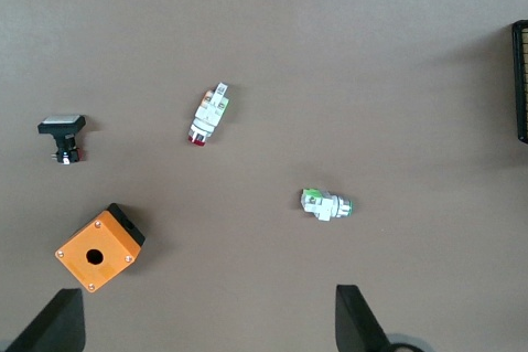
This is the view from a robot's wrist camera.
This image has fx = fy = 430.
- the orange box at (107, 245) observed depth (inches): 20.9
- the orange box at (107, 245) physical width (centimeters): 9.6
